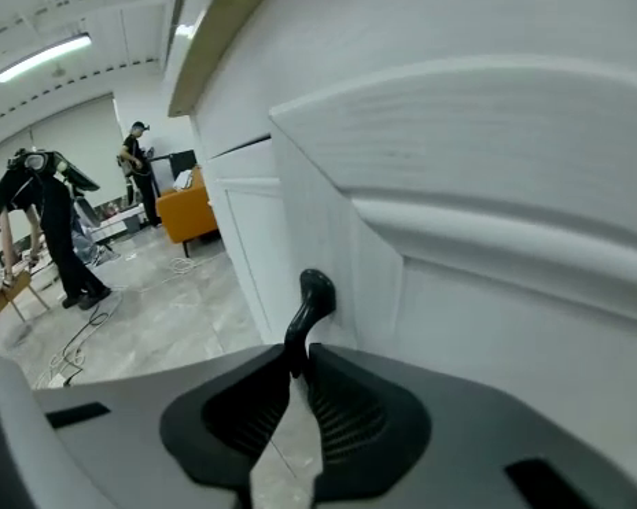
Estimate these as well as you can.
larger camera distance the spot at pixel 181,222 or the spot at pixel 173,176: spot at pixel 173,176
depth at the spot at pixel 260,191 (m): 0.20
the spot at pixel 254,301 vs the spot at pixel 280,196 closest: spot at pixel 280,196
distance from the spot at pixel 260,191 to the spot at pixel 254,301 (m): 0.29
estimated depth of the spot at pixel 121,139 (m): 2.36
